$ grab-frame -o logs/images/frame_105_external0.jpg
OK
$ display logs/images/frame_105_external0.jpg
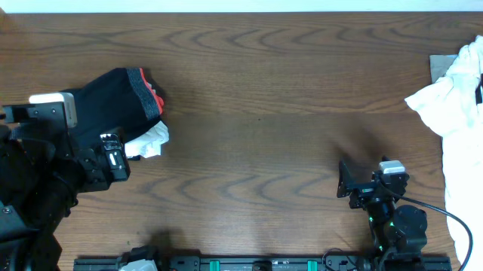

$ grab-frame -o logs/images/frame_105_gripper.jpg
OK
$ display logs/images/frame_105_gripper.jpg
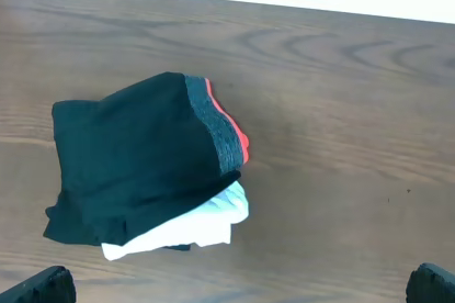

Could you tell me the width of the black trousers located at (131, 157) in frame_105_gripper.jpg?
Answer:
around 8.9 in
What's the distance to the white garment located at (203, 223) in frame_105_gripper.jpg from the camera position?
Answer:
around 18.7 in
